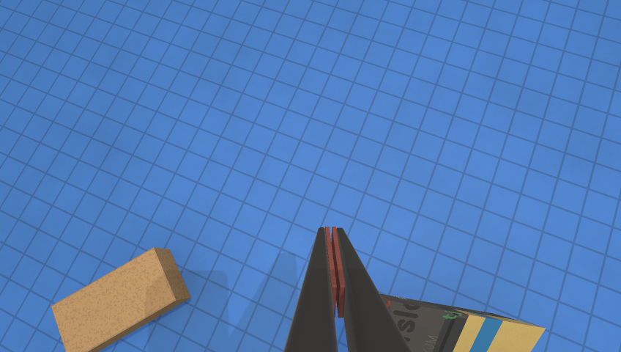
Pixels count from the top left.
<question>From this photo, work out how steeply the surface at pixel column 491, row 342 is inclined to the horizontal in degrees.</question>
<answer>47 deg</answer>
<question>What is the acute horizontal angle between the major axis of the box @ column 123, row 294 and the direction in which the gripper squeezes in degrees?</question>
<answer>30 deg</answer>
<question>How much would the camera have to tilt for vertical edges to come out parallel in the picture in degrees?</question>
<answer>74 deg</answer>
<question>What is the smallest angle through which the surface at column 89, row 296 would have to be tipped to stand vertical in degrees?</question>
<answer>90 deg</answer>
